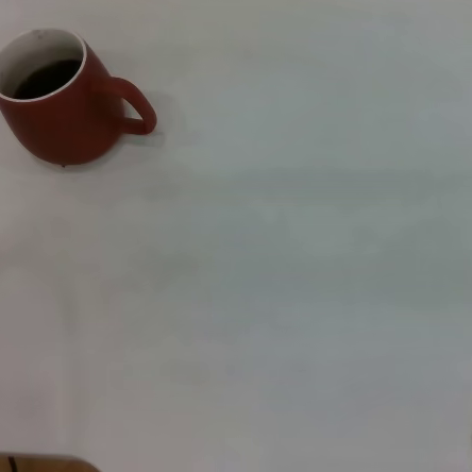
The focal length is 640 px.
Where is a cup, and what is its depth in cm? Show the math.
Location: (56, 122)
Edges: (12, 132), (106, 70)
Span in the image = √((106 - 12)² + (132 - 70)²) = 113 px
Actual span ≈ 9.1 cm
Distance from the camera = focal length × actual span / span in the image = 640 × 9.1 / 113 = 51.5 cm
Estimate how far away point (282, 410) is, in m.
0.461
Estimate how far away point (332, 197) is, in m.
0.547
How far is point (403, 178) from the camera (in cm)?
55.4
